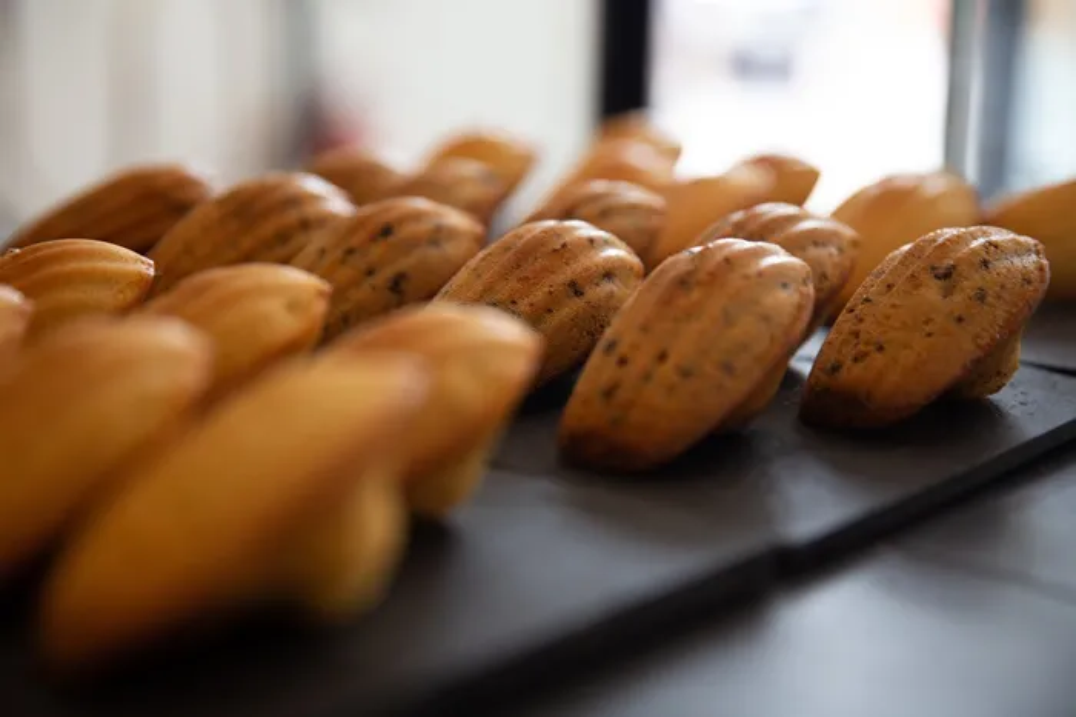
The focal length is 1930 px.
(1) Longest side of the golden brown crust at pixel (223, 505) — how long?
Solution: about 70 mm
